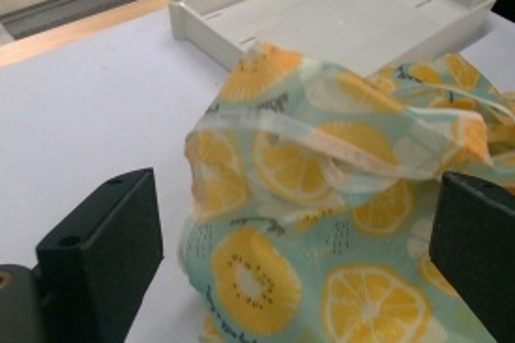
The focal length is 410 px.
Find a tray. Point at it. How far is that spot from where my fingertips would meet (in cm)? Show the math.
Where the fingertips would meet: pixel (287, 188), depth ≈ 10.8 cm
Tray: pixel (364, 25), depth ≈ 44.4 cm
Forward = object depth - fingertip depth = 44.4 - 10.8 = 33.6 cm
Right of the fingertips ≈ 9.9 cm
Down from the fingertips ≈ -19.4 cm
Distance = √(forward² + right² + down²) = √(33.6² + 9.9² + (-19.4)²) = 40.0 cm
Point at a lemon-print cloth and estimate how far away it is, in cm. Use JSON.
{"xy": [293, 332], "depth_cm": 16.9}
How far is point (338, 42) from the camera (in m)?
0.420
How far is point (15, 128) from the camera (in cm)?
31.5
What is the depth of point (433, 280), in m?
0.181
